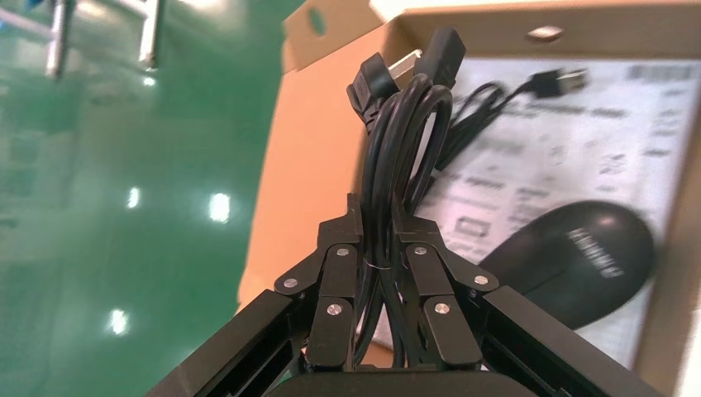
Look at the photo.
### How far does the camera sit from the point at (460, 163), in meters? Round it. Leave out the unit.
0.26

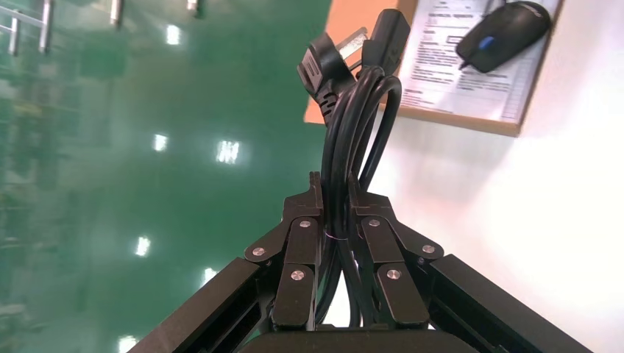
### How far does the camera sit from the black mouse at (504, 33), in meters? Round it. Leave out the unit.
0.36

